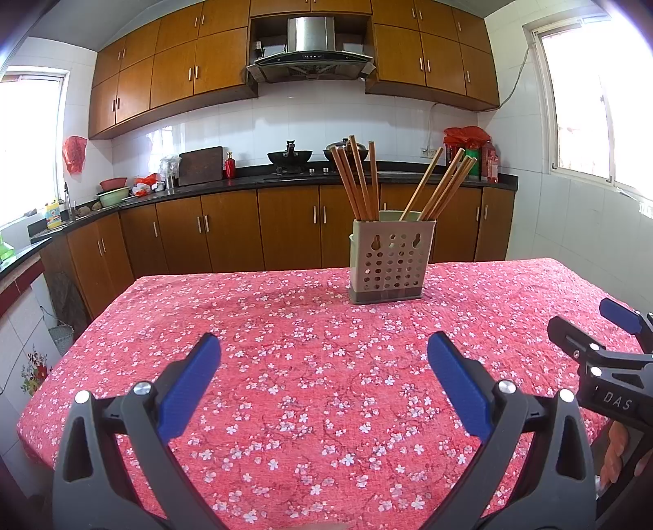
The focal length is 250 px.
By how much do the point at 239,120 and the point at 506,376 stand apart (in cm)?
225.0

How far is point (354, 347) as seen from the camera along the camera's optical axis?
0.317 metres

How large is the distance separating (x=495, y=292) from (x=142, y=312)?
0.697 metres

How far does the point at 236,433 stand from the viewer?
19.3cm

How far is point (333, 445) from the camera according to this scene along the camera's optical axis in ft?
0.615

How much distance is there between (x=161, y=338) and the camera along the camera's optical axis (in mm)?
316

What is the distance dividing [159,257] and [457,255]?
2.232 meters

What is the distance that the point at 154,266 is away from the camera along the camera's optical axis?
62.71 inches

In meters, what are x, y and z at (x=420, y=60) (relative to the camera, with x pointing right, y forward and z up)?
(0.713, 1.297, 1.538)

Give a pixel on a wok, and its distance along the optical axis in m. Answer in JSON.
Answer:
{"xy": [288, 158], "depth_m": 1.543}

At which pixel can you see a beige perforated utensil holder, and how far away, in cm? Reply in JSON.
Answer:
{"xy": [390, 263], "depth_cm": 39.6}

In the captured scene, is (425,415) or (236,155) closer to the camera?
(425,415)

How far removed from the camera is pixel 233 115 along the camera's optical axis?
1731mm

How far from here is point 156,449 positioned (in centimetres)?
4.1

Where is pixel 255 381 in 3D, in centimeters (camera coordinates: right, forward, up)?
(-8.0, 26.2, -13.3)

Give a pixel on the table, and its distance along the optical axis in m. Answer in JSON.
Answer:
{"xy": [285, 367], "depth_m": 0.286}

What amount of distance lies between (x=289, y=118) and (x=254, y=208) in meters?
0.907

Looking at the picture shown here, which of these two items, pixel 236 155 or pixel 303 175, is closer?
pixel 303 175

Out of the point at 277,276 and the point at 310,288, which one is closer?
the point at 310,288

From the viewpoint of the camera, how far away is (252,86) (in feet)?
4.881
